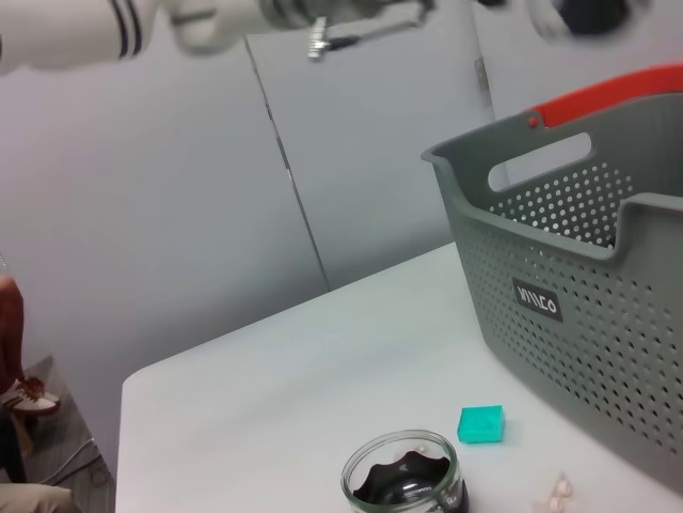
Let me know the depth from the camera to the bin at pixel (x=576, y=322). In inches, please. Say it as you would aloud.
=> sixteen inches
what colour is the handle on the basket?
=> the handle is red.
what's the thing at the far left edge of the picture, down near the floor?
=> it's a shoe on someone's foot.
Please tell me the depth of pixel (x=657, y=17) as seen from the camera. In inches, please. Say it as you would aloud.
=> twenty-four inches
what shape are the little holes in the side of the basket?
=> the little holes are round.
